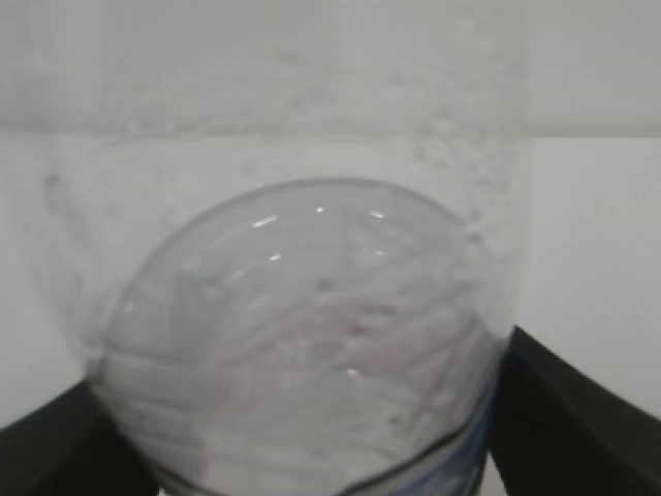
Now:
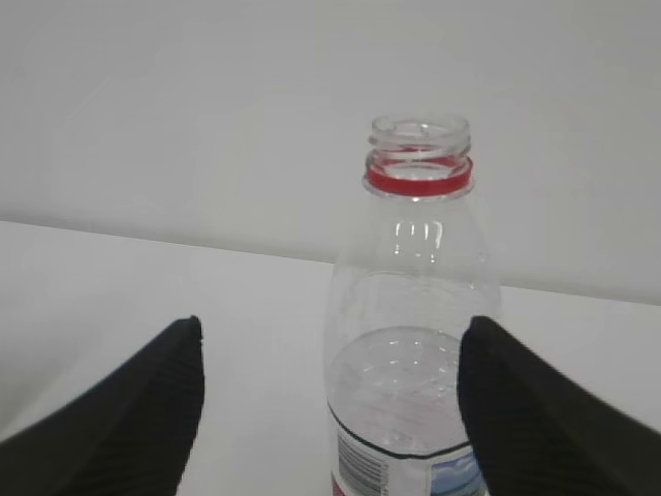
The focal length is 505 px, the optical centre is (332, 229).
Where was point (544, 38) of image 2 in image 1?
out of view
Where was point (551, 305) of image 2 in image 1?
[534, 155]
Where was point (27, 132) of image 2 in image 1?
out of view
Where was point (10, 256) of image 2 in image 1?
out of view
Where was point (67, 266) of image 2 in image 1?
out of view
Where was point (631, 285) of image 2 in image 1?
[636, 116]
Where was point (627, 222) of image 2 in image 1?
[635, 25]
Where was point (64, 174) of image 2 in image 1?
out of view
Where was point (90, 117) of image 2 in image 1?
out of view
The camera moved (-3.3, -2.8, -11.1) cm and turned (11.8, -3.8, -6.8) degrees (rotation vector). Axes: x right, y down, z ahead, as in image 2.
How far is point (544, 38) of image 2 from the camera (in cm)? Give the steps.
Same point in image 1: out of view, so can't triangulate
Depth: about 35.9 cm
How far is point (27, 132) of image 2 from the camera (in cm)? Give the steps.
Same point in image 1: out of view, so can't triangulate
Depth: about 53.0 cm
